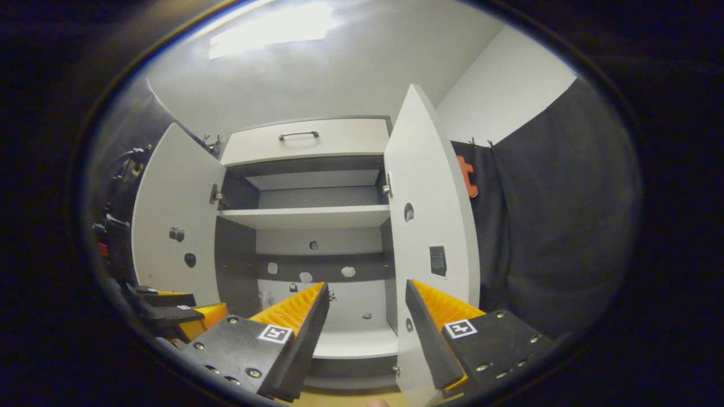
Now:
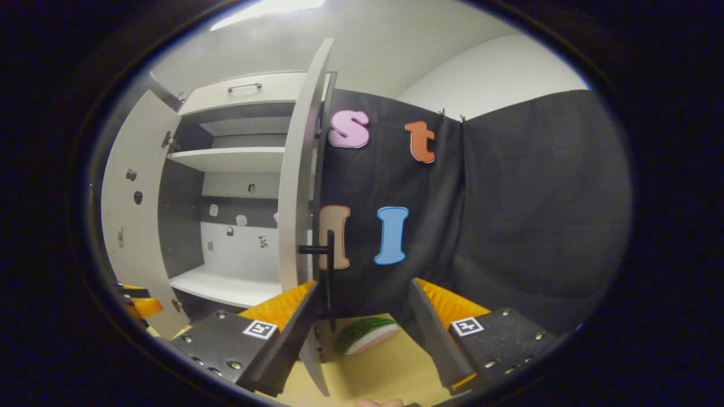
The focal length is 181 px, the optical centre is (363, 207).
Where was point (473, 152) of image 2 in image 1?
[507, 176]
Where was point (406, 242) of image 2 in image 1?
hidden
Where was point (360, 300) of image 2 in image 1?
hidden
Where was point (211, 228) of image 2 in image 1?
[271, 285]
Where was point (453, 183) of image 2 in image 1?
[498, 211]
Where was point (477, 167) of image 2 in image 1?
[515, 190]
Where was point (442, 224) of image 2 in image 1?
[495, 251]
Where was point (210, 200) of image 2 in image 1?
[267, 258]
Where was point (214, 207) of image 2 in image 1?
[272, 265]
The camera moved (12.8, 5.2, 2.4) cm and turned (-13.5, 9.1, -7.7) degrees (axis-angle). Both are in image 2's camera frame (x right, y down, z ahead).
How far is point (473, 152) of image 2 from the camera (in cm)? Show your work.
In image 1: (507, 176)
Lens distortion: too large to triangulate
Estimated depth ≈ 84.2 cm
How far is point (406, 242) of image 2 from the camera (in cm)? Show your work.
In image 1: hidden, so can't triangulate
Estimated depth ≈ 82.2 cm
